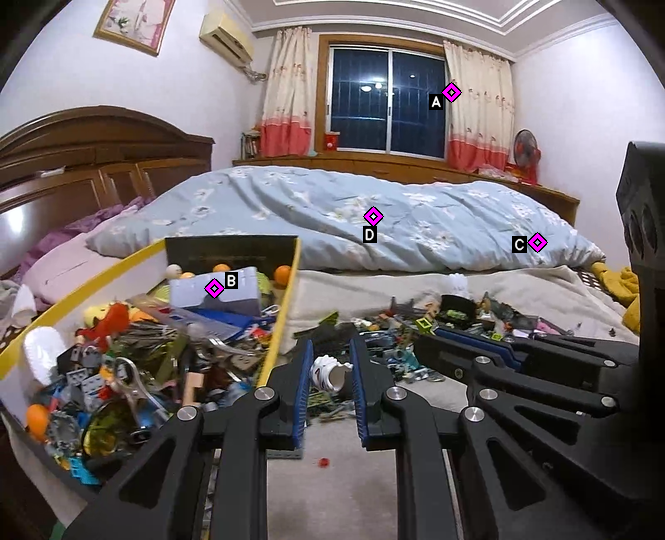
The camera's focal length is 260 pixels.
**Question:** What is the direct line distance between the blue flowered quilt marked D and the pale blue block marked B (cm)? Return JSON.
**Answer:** {"result_cm": 48.6}

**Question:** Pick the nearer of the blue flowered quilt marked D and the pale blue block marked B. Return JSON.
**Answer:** {"result": "pale blue block"}

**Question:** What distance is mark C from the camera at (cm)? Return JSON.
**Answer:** {"result_cm": 59.9}

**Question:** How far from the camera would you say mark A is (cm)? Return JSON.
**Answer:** {"result_cm": 197.3}

